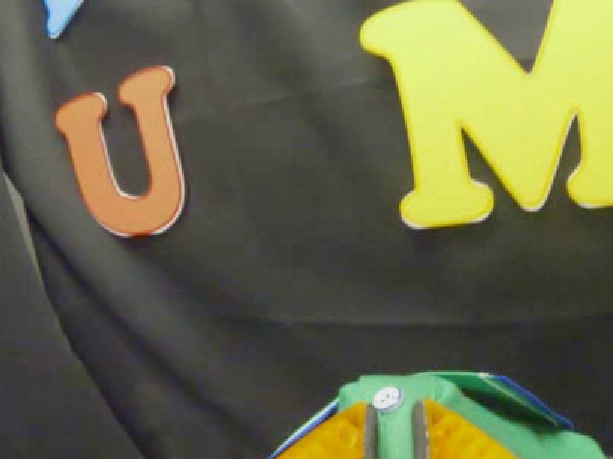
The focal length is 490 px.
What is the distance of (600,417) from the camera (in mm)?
566

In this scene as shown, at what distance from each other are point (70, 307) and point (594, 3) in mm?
1125

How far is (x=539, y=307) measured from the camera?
0.56 metres

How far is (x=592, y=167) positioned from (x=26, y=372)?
965 millimetres

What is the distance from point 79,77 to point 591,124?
82.3 centimetres

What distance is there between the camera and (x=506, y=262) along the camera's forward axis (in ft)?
1.85

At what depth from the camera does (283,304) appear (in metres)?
0.73

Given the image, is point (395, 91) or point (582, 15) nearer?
point (582, 15)

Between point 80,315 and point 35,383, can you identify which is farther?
point 80,315

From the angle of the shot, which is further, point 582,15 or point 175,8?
point 175,8

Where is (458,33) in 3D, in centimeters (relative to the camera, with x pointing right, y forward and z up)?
(16.4, 48.8, 25.5)

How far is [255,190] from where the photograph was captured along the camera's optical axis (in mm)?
680

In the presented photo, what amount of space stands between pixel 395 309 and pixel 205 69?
470mm

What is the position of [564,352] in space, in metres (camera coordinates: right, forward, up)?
(0.338, 0.568, -0.197)

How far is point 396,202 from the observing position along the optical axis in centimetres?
59.8

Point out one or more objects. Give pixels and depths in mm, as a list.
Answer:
- black cloth wall (359,298): 671 mm

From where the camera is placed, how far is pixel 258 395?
825mm

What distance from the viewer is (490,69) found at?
1.602 feet
